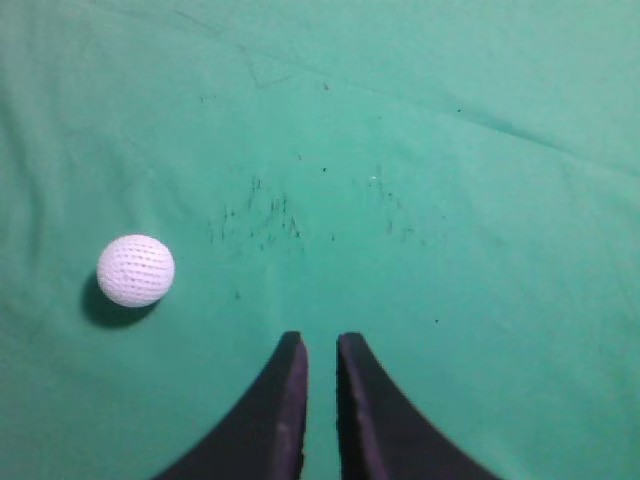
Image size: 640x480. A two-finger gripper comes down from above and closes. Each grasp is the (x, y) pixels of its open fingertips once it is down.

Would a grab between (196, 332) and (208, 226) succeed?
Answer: No

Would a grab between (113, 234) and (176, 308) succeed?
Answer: Yes

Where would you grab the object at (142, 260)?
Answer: [[136, 324], [152, 220]]

